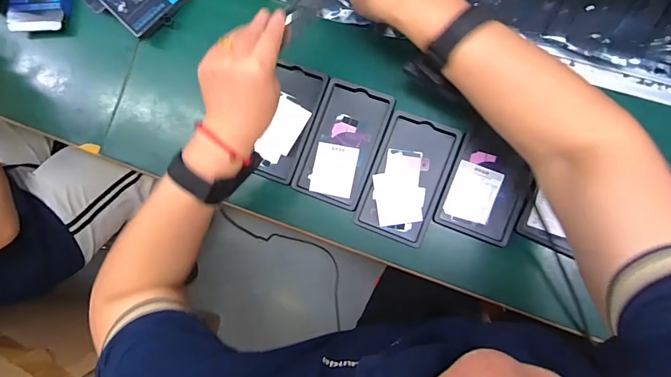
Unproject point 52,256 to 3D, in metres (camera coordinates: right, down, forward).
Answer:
(-0.597, 0.144, 0.785)

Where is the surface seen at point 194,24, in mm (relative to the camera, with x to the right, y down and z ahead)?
(-209, -242, 549)

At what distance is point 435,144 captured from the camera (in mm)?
484

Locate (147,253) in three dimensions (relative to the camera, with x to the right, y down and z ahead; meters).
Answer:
(-0.183, 0.063, 0.361)

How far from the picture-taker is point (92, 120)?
56.5cm

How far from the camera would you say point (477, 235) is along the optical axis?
1.554 ft

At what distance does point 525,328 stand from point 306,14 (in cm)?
45.8

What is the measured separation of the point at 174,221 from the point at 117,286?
8.5 centimetres

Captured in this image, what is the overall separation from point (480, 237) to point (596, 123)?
209 mm

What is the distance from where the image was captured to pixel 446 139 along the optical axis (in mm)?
480

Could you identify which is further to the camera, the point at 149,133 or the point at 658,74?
the point at 149,133

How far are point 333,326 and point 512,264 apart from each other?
73.3cm

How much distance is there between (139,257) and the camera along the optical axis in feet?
1.19

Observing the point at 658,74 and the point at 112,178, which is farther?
the point at 112,178

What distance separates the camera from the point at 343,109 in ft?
1.68

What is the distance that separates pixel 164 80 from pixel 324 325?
842 mm

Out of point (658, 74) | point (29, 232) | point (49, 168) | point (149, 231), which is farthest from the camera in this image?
point (49, 168)

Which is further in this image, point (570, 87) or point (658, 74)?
point (658, 74)

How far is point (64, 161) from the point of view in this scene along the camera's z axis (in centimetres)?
81.9

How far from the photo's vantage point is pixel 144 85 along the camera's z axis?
21.84 inches

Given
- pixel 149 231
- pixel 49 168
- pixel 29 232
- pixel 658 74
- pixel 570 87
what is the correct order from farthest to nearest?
1. pixel 49 168
2. pixel 29 232
3. pixel 658 74
4. pixel 149 231
5. pixel 570 87

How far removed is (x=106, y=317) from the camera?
359 millimetres

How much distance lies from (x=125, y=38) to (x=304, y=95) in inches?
11.24
